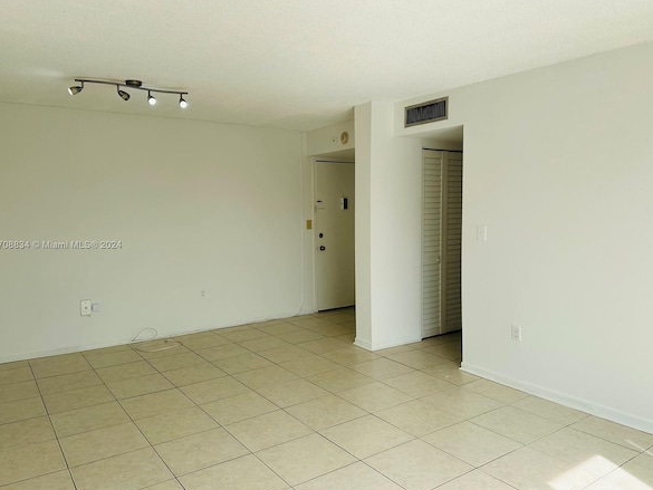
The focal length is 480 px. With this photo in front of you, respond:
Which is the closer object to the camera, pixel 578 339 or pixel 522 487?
pixel 522 487

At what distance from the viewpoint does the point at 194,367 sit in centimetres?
439

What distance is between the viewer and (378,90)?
4.20 meters

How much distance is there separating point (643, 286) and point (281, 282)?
4174mm

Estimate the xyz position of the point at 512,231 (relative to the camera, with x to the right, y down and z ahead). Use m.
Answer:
(1.44, -0.10, 3.70)

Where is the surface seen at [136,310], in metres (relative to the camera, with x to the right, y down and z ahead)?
(-2.05, 0.71, 5.25)

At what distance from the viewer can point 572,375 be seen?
3.37 m

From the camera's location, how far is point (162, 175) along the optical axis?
17.5 feet

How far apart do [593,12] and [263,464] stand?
3003 millimetres

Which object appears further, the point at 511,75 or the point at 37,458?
the point at 511,75

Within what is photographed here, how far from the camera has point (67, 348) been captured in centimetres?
490

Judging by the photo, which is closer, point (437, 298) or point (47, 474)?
point (47, 474)

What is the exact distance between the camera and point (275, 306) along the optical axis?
622 cm

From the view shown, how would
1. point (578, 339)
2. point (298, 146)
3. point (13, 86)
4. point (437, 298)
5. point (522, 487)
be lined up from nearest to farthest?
point (522, 487)
point (578, 339)
point (13, 86)
point (437, 298)
point (298, 146)

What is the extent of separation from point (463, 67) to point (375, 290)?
2.20 metres

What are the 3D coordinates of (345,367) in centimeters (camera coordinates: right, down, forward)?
(17, 110, 431)

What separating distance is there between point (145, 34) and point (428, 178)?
3.03 metres

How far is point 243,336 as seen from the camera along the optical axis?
17.8 ft

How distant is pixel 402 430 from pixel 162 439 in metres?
1.51

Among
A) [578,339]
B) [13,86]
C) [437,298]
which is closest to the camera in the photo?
[578,339]

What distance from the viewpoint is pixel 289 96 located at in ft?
14.3

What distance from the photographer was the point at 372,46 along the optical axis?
9.91 feet

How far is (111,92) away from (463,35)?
3.01 meters
